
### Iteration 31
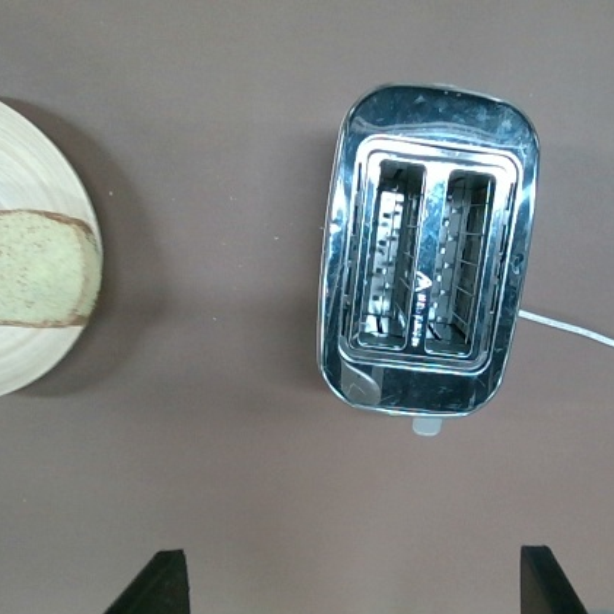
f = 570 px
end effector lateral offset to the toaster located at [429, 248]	right by 1.7 inches
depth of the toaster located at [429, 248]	16.7 inches

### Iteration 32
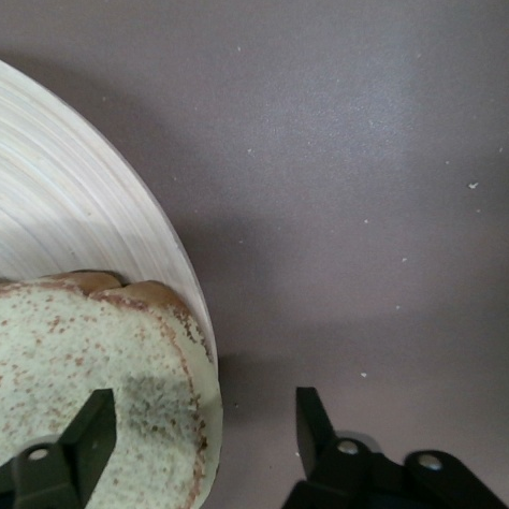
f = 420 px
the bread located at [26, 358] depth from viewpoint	6.9 inches
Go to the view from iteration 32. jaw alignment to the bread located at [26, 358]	left by 3.0 inches and up by 0.6 inches
